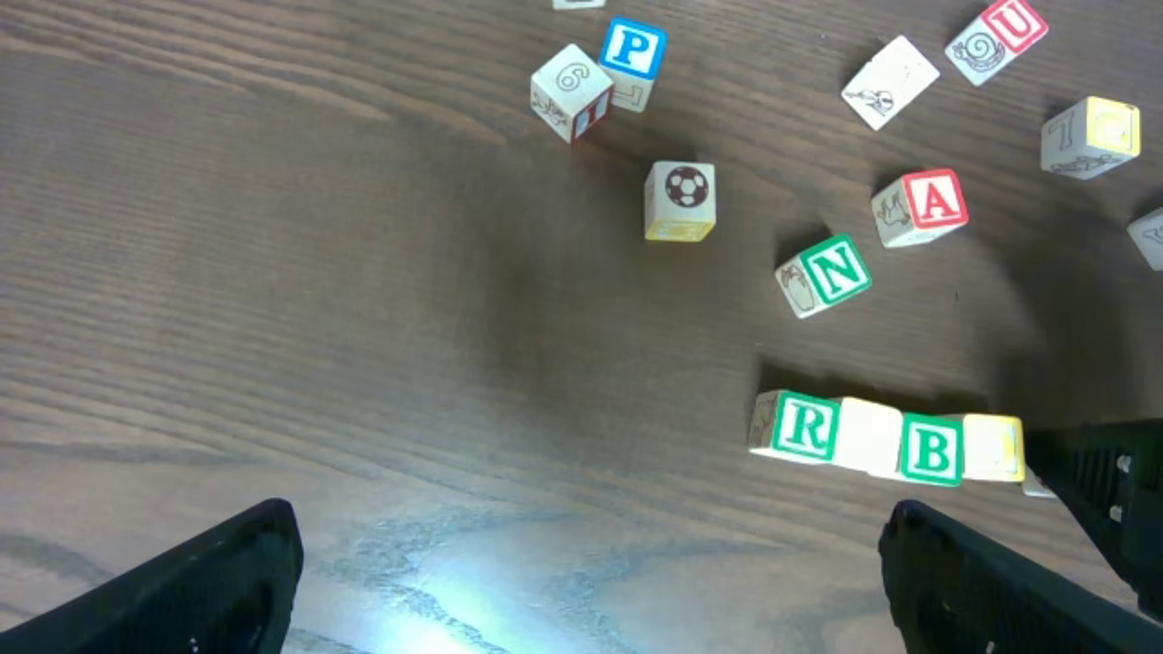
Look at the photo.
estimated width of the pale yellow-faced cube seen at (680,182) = 3.3cm
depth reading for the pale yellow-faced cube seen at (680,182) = 28.3cm
